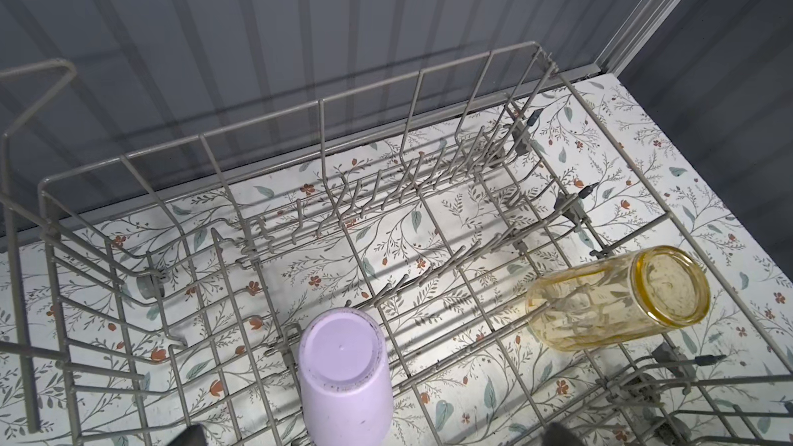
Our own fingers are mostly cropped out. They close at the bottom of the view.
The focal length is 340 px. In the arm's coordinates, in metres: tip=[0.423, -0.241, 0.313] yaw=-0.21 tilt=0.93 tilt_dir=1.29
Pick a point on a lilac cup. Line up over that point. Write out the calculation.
Lilac cup: pixel (344, 368)
Going straight down, the gripper lands at: (351, 433)
Gap right in the picture ≈ -0.008 m
Gap up in the picture ≈ 0.036 m
Picture right, in the arm's axes = (cos(yaw), sin(yaw)) = (cos(-0.21), sin(-0.21)) = (0.978, -0.208)
Picture up, in the arm's axes = (-sin(yaw), cos(yaw)) = (0.208, 0.978)
Move = gap right · picture right + gap up · picture up = -0.008 · (0.978, -0.208) + 0.036 · (0.208, 0.978) = (0.000, 0.037) m
Goal = tip + move = (0.423, -0.241) + (0.000, 0.037) = (0.423, -0.204) m
Distance to move = √(0.000² + 0.037²) = 0.037 m
Lined up before the move (within 0.02 m)? 0.037 ≥ 0.02, so no
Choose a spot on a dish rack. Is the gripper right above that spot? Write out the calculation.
Dish rack: pixel (191, 289)
Going straight down, the gripper lands at: (351, 433)
Gap right in the picture ≈ -0.189 m
Gap up in the picture ≈ 0.142 m
Picture right, in the arm's axes = (cos(yaw), sin(yaw)) = (cos(-0.21), sin(-0.21)) = (0.978, -0.208)
Picture up, in the arm's axes = (-sin(yaw), cos(yaw)) = (0.208, 0.978)
Move = gap right · picture right + gap up · picture up = -0.189 · (0.978, -0.208) + 0.142 · (0.208, 0.978) = (-0.155, 0.178) m
Goal = tip + move = (0.423, -0.241) + (-0.155, 0.178) = (0.268, -0.063) m
Distance to move = √((-0.155)² + 0.178²) = 0.236 m
Lined up (within 0.02 m)? 0.236 ≥ 0.02, so no
